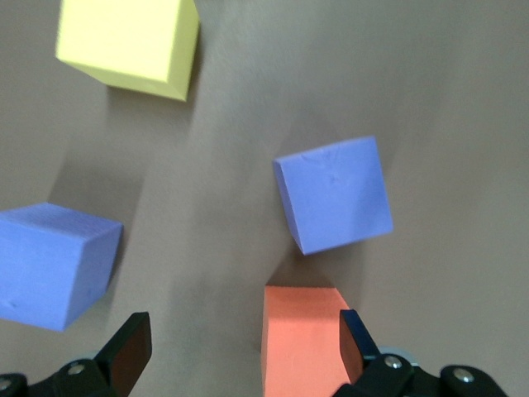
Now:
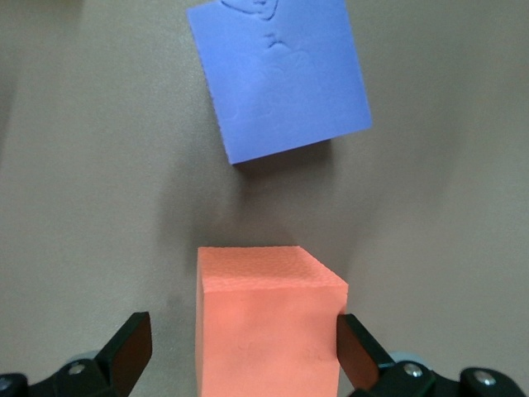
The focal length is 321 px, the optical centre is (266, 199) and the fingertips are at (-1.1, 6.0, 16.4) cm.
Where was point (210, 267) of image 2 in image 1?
[272, 304]
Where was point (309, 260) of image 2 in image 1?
[339, 302]
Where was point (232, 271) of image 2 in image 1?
[286, 308]
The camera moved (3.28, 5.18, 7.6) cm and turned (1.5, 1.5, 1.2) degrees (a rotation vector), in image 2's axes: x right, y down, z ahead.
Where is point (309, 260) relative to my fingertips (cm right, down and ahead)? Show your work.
Match in image 1: (339, 302)
Lens distortion: small
Corrected for the turn = (339, 302) rotated by (-1.5, -1.5, -1.2) degrees = (333, 309)
Shift in y = 309 − 260 = 49 px
Pixels from centre = 309 − 199 = 110 px
Depth = (focal length × move down − pixels from centre × move ahead) ÷ shift = (321 × 5.18 − 110 × 7.6) ÷ 49 = (1662.78 − 836) ÷ 49 = 826.78 ÷ 49 = 16.9 cm
Right of the camera = (x − centre x) × depth ÷ focal length = (309 − 266) × 16.9 ÷ 321 = 2.3 cm
Down from the camera = (y − centre y) × depth ÷ focal length = (260 − 199) × 16.9 ÷ 321 = 3.2 cm
Offset = (right, down, depth) − fingertips = (2.3, 3.2, 16.9) − (-1.1, 6.0, 16.4) = (3.4, -2.8, 0.5) cm
Would the fingertips close on that exact spot? no
